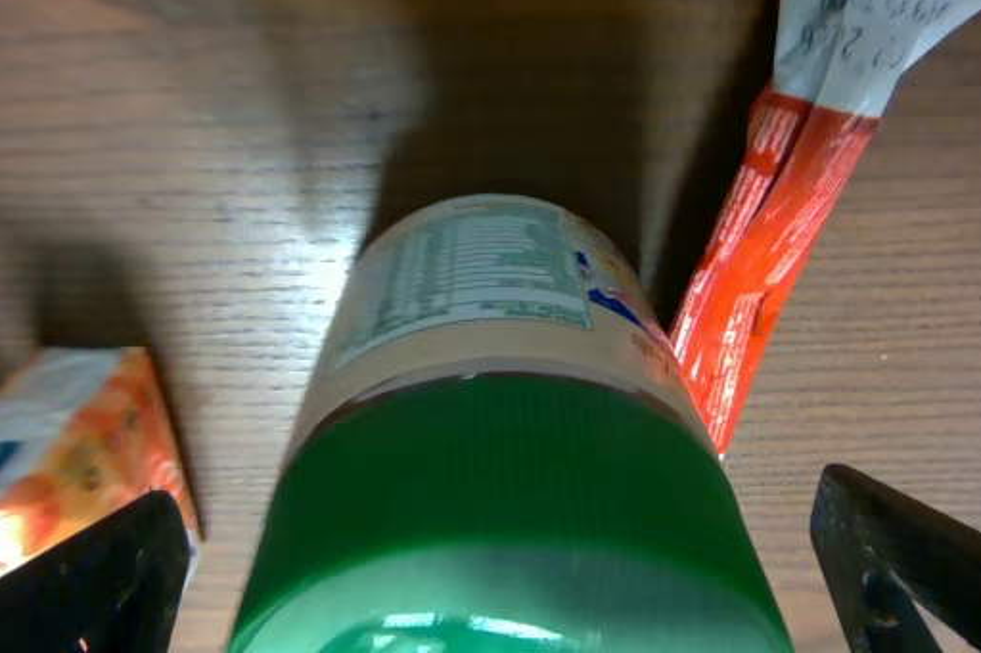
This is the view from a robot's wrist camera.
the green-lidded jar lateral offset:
right by 0.002 meters
